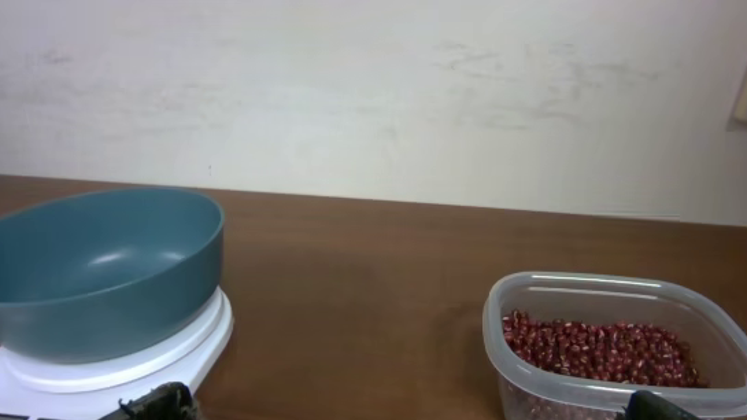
1. Tell me whether the scale at (43, 398) is left or right of the end effector.
left
2. How far into the scene is the scale at (43, 398), counting from the camera?
283 mm
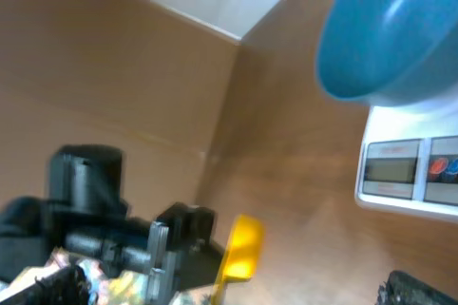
3. Tell me whether the scale at (451, 166) is left or right of the end effector.
right
4. How far into the scene is the scale at (451, 166), counting from the camera?
248 mm
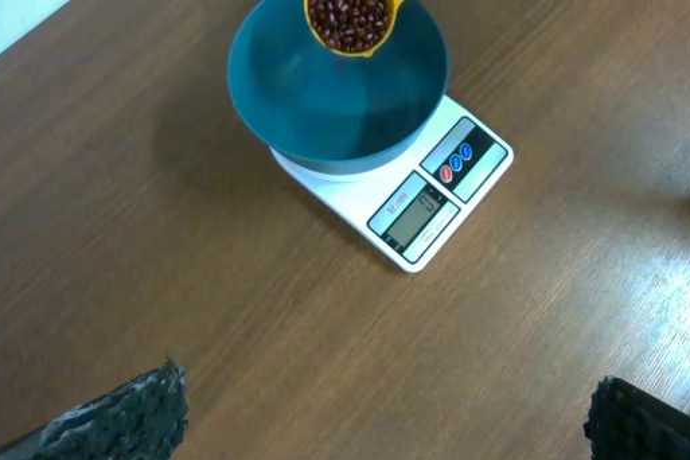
5. Tell me whether the yellow scoop is left or right of the end effector.
left
6. How far into the scene is the yellow scoop, counting from the camera?
316 mm
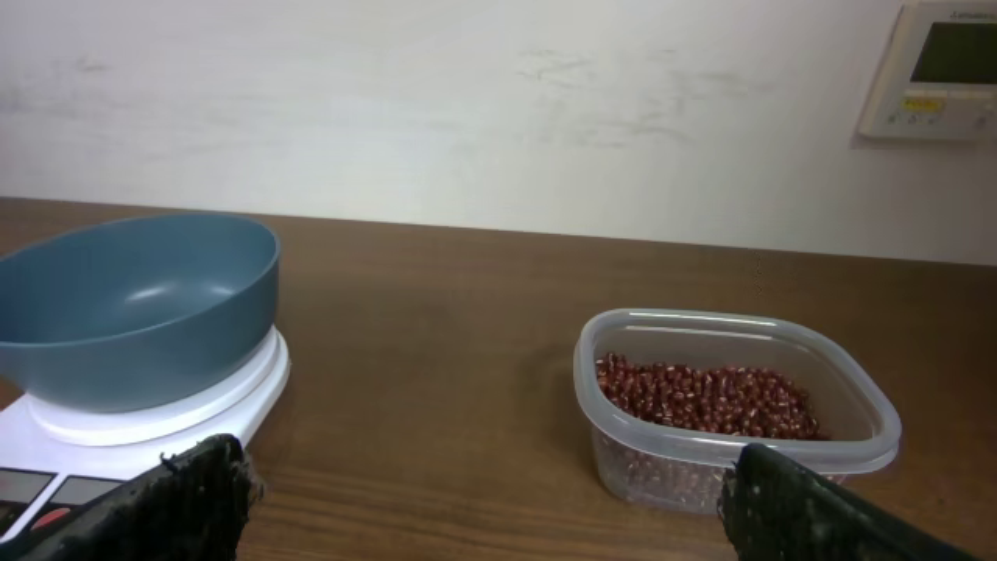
7. Tell me whether the scale at (73, 452) is left or right of the end effector.
left
8. How far into the scene is the scale at (73, 452), counting from the camera?
283 mm
